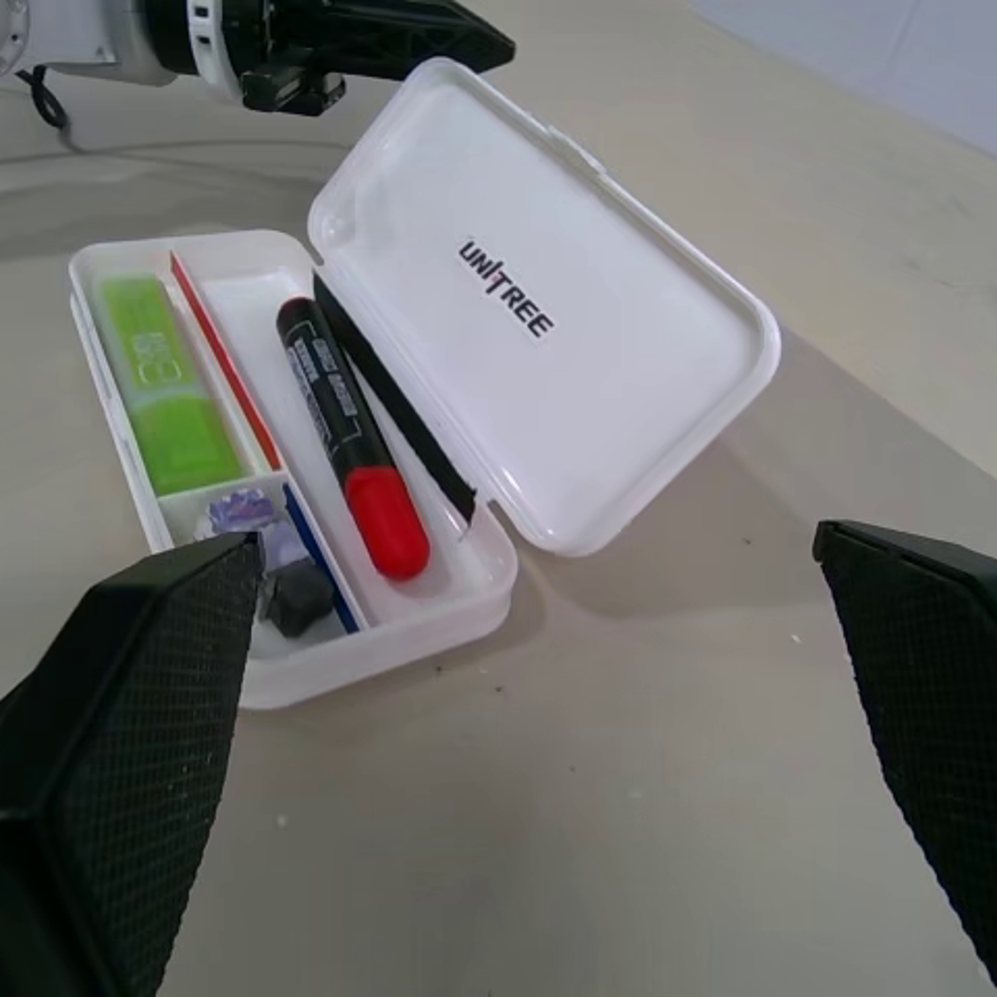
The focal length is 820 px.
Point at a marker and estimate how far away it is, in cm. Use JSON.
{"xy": [374, 489], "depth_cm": 24.7}
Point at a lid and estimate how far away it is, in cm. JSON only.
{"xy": [574, 352], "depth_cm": 24.6}
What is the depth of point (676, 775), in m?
0.21
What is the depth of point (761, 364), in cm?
20.6
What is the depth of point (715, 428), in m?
0.21
